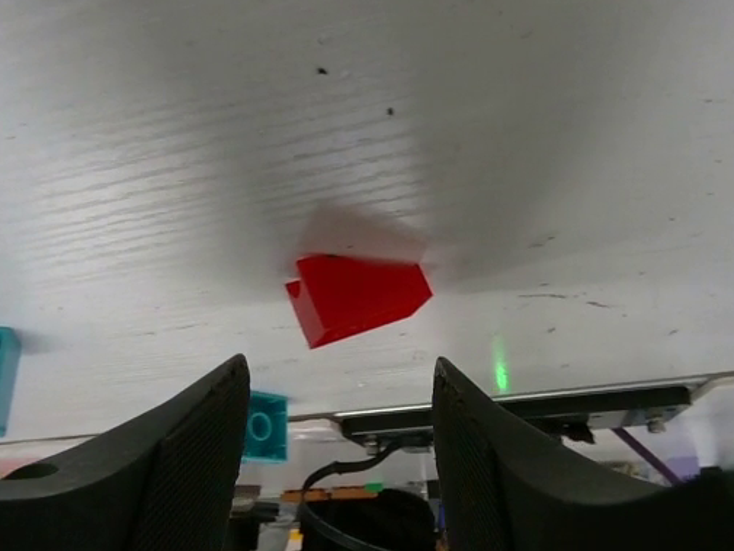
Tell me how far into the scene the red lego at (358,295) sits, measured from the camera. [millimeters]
143 millimeters, roughly.
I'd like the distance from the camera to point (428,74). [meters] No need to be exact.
0.09 meters, roughly.
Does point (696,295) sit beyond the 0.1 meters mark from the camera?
yes
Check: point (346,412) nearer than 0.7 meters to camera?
yes
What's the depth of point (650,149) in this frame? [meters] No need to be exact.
About 0.11 meters.
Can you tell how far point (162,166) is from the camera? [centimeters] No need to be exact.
Depth: 11 centimeters.
